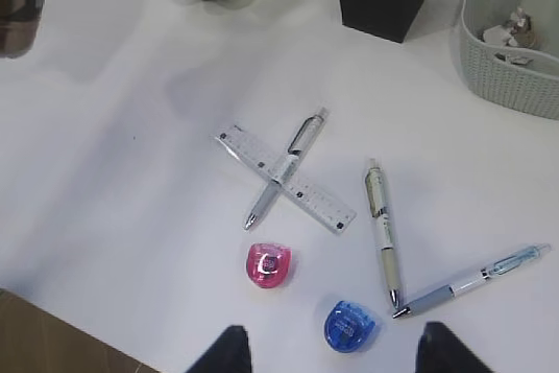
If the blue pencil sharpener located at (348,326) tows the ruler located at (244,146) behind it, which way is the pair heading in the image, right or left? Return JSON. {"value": "right"}
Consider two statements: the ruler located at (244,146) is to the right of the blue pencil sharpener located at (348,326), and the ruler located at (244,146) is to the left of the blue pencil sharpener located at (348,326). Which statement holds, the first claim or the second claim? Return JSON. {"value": "the second claim"}
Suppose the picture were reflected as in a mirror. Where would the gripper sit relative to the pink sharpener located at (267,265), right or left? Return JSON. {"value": "left"}
